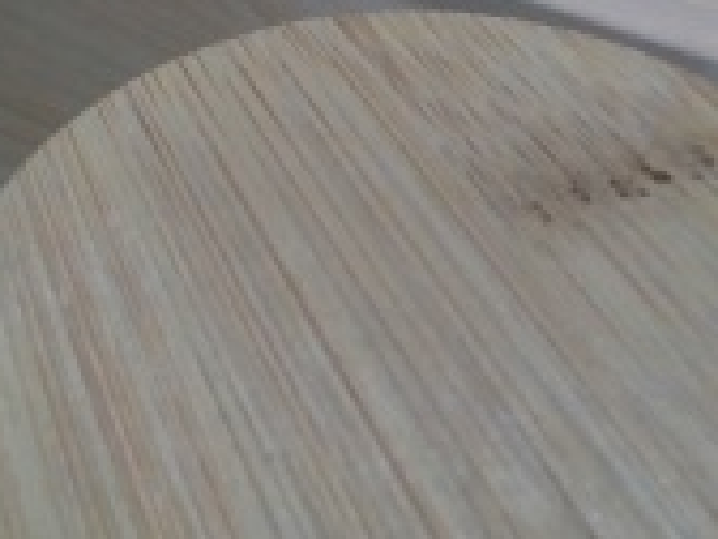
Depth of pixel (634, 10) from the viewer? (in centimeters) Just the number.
37.8
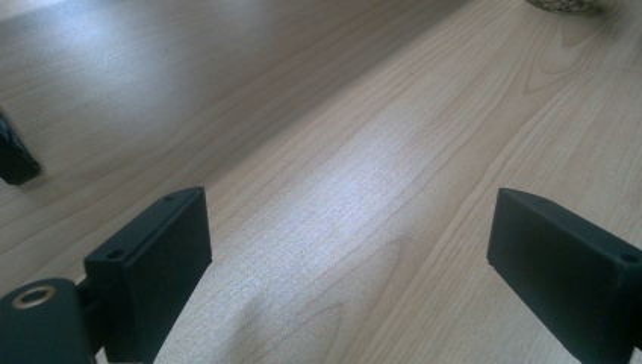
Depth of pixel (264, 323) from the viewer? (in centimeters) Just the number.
12.5
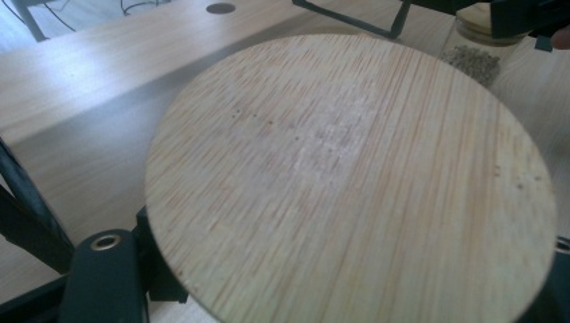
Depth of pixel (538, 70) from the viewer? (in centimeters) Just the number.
36.8
